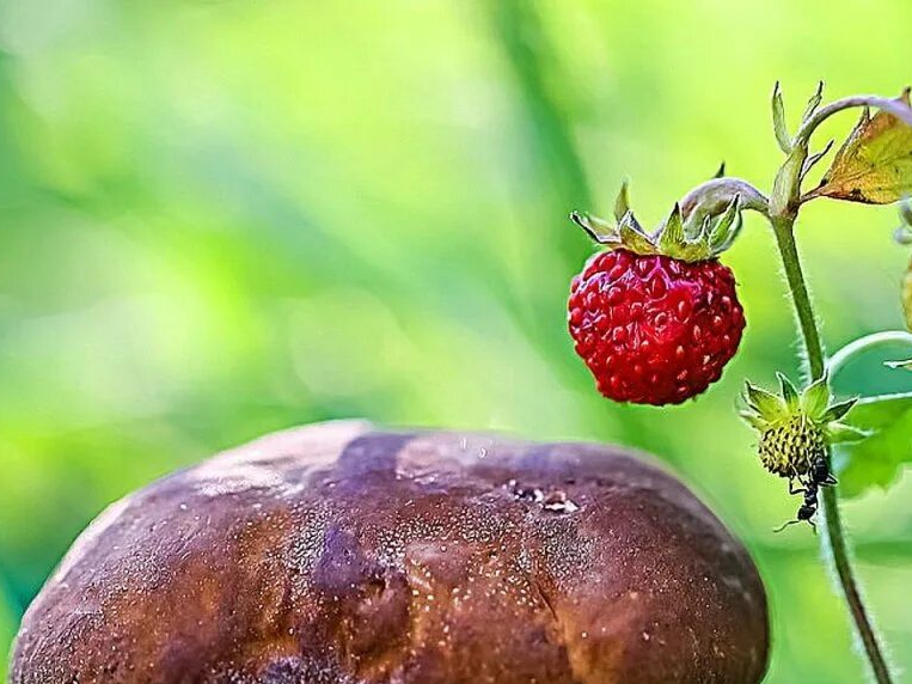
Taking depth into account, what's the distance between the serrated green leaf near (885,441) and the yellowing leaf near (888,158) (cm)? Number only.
3

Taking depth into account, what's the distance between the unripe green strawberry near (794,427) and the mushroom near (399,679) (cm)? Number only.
4

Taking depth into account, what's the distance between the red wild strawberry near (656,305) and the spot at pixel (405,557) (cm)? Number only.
3

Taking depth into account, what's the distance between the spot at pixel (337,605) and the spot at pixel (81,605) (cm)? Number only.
2

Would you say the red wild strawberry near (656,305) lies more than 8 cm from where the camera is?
yes

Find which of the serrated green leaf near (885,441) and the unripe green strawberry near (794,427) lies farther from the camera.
serrated green leaf

